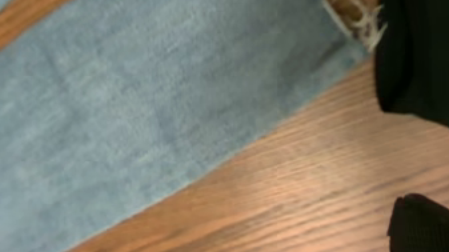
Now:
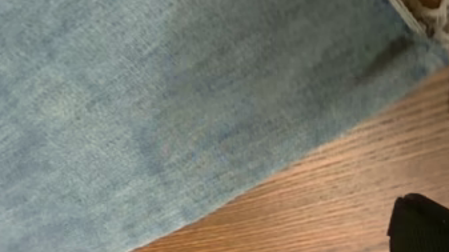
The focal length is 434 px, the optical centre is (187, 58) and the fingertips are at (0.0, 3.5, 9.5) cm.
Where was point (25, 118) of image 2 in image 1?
[74, 99]
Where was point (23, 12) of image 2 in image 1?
[82, 19]
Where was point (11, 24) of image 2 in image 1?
[72, 28]
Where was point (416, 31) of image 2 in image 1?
[347, 35]
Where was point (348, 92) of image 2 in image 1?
[307, 76]
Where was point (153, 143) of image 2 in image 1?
[170, 118]
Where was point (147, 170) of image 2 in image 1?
[163, 139]
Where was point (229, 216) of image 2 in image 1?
[222, 176]
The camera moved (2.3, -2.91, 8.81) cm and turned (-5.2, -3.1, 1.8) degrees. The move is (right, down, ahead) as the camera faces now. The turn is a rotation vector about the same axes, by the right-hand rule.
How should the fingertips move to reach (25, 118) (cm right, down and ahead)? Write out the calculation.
Same point in image 1: (74, 99)
Lens distortion: small
With the camera's turn undone = (74, 99) rotated by (5.2, 3.1, -1.8) degrees = (100, 62)
Shift in x = 100 − 25 = 75 px
Pixels from centre = 100 − 187 = -87 px
Depth = (focal length × move right − pixels from centre × move ahead) / shift = (434 × 2.3 − (-87) × 8.81) / 75 = (998.2 − (-766.47)) / 75 = 1764.67 / 75 = 23.5 cm
Right of the camera = (x − centre x) × depth / focal length = (25 − 187) × 23.5 / 434 = -8.8 cm
Down from the camera = (y − centre y) × depth / focal length = (118 − 58) × 23.5 / 434 = 3.2 cm
From the fingertips = (right, down, depth) − fingertips = (-8.8, 3.2, 23.5) − (0.0, 3.5, 9.5) = (-8.8, -0.3, 14.0) cm
Is that point where the fingertips would close? no
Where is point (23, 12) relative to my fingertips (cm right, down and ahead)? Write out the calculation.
Same point in image 1: (82, 19)
Lens distortion: small
With the camera's turn undone = (82, 19) rotated by (5.2, 3.1, -1.8) degrees = (104, -17)
Shift in x = 104 − 23 = 81 px
Pixels from centre = 104 − 187 = -83 px
Depth = (focal length × move right − pixels from centre × move ahead) / shift = (434 × 2.3 − (-83) × 8.81) / 81 = (998.2 − (-731.23)) / 81 = 1729.43 / 81 = 21.4 cm
Right of the camera = (x − centre x) × depth / focal length = (23 − 187) × 21.4 / 434 = -8.1 cm
Down from the camera = (y − centre y) × depth / focal length = (12 − 58) × 21.4 / 434 = -2.3 cm
From the fingertips = (right, down, depth) − fingertips = (-8.1, -2.3, 21.4) − (0.0, 3.5, 9.5) = (-8.1, -5.8, 11.9) cm
Is that point where the fingertips would close? no
